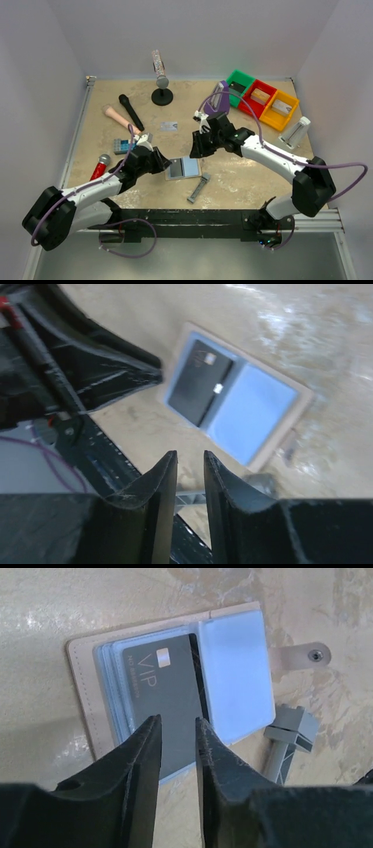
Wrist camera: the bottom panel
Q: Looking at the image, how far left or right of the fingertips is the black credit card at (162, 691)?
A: Left 11 mm
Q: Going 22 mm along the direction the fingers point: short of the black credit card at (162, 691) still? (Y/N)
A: Y
